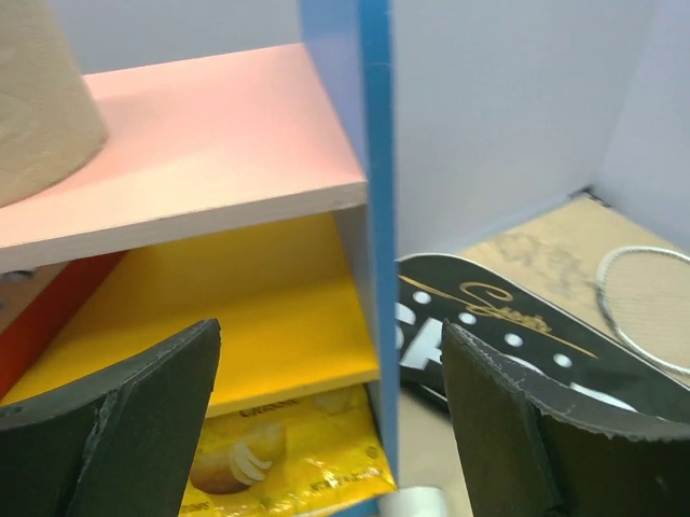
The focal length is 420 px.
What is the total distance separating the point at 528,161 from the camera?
0.711m

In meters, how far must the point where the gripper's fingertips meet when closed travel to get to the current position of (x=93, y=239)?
0.113

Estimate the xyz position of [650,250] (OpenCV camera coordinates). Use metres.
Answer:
(0.493, -0.019, 0.686)

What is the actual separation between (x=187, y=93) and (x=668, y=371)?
619 millimetres

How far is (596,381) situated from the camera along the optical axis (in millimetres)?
499

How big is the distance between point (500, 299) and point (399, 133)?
27.7 centimetres

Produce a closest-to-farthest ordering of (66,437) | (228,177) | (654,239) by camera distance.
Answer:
1. (66,437)
2. (228,177)
3. (654,239)

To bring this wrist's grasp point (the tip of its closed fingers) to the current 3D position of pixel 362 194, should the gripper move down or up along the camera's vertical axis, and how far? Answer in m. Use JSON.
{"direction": "up", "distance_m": 0.055}

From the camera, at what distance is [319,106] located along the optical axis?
24.3cm

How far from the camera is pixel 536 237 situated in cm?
73.7

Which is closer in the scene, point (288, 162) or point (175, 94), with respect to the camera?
point (288, 162)

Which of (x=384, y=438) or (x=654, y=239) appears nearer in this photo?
(x=384, y=438)

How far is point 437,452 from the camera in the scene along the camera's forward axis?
18.83 inches

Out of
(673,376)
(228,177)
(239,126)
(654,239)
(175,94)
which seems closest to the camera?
(228,177)

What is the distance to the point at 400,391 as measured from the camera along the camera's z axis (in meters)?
0.538

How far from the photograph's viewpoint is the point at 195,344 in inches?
4.83

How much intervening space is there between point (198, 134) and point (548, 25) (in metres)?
0.542

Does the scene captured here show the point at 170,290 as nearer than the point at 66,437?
No

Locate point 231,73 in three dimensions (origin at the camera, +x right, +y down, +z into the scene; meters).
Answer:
(-0.083, -0.129, 0.286)

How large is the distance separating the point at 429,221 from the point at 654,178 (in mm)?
420

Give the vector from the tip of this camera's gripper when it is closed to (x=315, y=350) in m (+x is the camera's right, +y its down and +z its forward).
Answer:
(-0.016, 0.033, 0.125)

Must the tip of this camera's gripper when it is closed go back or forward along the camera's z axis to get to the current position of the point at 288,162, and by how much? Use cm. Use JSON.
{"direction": "forward", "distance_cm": 5.3}

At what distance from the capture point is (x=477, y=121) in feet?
1.976

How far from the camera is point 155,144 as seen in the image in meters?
0.224

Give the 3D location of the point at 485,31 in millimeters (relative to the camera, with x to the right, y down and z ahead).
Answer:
(167, -288, 521)

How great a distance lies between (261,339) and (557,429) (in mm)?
240

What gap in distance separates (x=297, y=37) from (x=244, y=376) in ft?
1.102
